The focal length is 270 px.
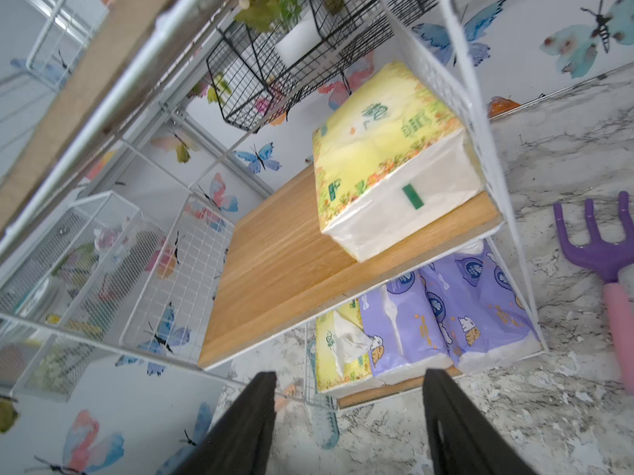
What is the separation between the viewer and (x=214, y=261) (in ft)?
2.461

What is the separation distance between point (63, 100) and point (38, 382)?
0.422 meters

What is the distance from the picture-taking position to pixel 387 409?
14.62 inches

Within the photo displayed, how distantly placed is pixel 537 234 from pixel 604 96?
254mm

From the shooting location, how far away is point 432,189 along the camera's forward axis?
146mm

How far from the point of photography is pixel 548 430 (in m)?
0.256

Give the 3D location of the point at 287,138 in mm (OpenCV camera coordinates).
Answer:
(-73, -243, 716)

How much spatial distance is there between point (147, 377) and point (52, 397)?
24.9cm

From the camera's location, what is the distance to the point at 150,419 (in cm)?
59.1

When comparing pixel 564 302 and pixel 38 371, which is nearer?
pixel 564 302

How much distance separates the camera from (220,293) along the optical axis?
0.318 meters

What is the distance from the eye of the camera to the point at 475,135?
4.92 inches

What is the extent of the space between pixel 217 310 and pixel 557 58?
25.43 inches

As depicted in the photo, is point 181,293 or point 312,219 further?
point 181,293

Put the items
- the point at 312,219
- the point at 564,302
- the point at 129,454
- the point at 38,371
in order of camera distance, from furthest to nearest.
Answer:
the point at 129,454, the point at 38,371, the point at 564,302, the point at 312,219

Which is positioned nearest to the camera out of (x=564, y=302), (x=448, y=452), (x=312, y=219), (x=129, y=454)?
(x=448, y=452)

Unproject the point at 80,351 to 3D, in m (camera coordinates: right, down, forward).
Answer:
(-0.322, 0.146, 0.401)

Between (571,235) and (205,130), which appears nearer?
(571,235)

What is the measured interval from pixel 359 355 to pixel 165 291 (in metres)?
0.500

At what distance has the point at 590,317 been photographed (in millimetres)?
273

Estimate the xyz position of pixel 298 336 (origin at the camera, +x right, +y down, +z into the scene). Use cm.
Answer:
(-3.5, 18.9, 55.5)

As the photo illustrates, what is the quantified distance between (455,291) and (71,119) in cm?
36.4

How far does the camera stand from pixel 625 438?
0.220 meters
